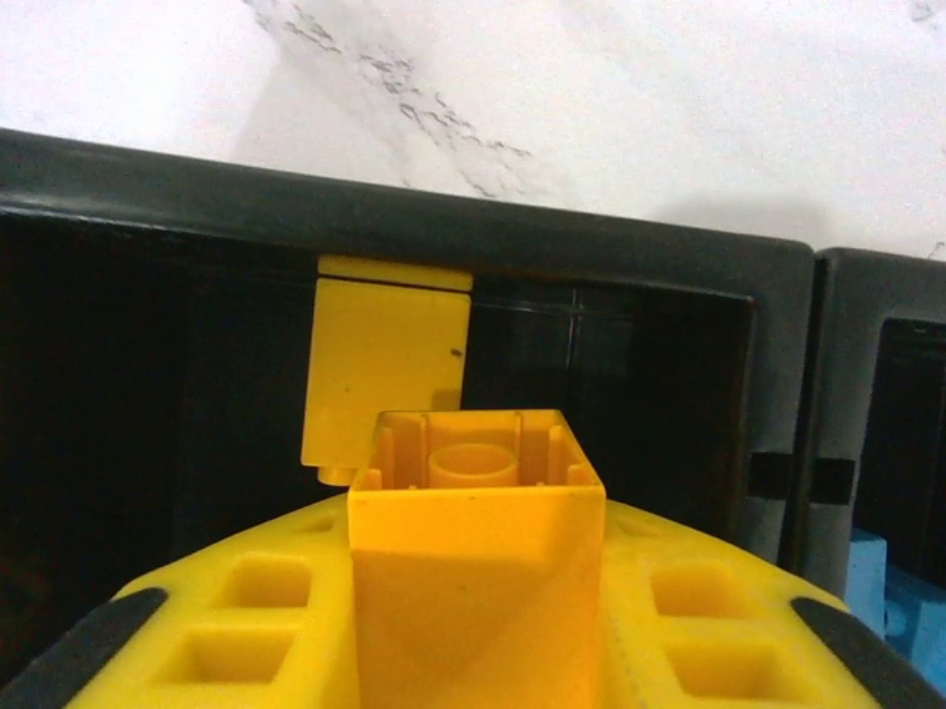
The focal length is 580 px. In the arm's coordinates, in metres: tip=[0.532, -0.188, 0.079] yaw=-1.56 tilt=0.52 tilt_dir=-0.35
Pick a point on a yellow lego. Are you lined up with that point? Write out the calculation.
Yellow lego: pixel (473, 562)
Spot straight below the gripper: (476, 532)
Error right in the image: about -0.005 m
Error up in the image: about 0.005 m, ignoring height (the point only appears below the landing spot because of the viewpoint)
Image right, in the arm's axes = (cos(yaw), sin(yaw)) = (cos(-1.56), sin(-1.56)) = (0.011, -1.000)
Image up, in the arm's axes = (-sin(yaw), cos(yaw)) = (1.000, 0.011)
Move = error right * image right + error up * image up = -0.005 * (0.011, -1.000) + 0.005 * (1.000, 0.011) = (0.005, 0.005) m
Goal = tip + move = (0.532, -0.188) + (0.005, 0.005) = (0.537, -0.183) m
Distance to move = sqrt(0.005^2 + 0.005^2) = 0.007 m
Lined up (within 0.02 m)? 0.007 < 0.02, so yes
